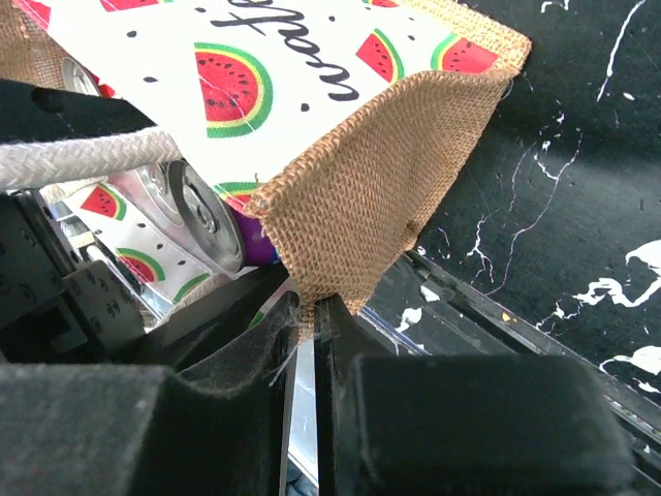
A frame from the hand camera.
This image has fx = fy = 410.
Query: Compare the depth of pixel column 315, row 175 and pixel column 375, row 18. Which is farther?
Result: pixel column 375, row 18
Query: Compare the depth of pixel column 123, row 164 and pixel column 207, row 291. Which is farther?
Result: pixel column 207, row 291
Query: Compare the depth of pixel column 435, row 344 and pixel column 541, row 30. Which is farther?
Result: pixel column 435, row 344
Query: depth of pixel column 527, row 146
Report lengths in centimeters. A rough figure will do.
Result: 20
